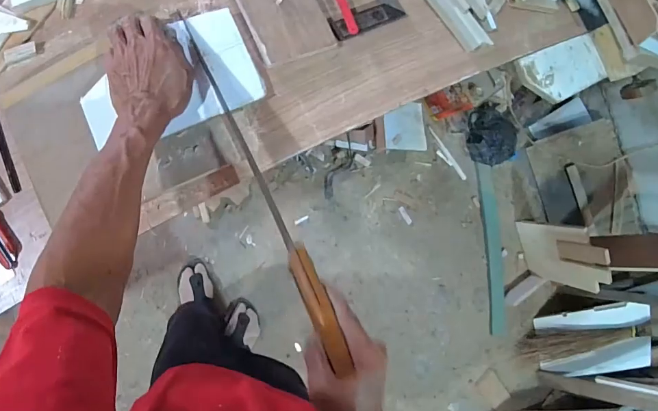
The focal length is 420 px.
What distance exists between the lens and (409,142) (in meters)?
1.311

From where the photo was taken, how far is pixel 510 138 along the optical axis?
1446 millimetres

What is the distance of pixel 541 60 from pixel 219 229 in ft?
3.212

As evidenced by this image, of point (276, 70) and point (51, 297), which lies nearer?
point (51, 297)

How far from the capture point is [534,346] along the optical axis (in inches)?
59.88

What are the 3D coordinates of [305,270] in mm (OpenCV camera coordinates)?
(-21, 59, 381)

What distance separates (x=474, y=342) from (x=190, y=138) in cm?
137.5

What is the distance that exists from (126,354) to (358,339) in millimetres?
1043

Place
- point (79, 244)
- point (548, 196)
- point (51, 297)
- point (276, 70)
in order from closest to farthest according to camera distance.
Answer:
point (51, 297), point (79, 244), point (276, 70), point (548, 196)

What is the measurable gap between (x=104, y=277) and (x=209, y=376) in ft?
1.107

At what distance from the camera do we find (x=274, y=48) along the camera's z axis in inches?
18.98

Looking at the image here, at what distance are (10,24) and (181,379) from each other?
54.8cm

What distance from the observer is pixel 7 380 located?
163mm

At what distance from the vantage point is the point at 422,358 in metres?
1.409

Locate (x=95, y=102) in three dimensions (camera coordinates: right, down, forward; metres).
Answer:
(-0.250, -0.122, 0.406)

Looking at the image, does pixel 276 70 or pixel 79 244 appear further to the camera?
pixel 276 70

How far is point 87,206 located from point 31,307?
0.092 m

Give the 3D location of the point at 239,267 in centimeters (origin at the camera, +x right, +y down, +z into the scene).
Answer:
(-26.7, 18.5, 123.1)

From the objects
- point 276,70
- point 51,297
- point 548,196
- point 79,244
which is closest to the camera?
point 51,297

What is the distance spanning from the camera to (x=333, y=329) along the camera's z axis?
0.368 m

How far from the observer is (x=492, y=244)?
1472 mm

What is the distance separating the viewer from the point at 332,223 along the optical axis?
1.314m
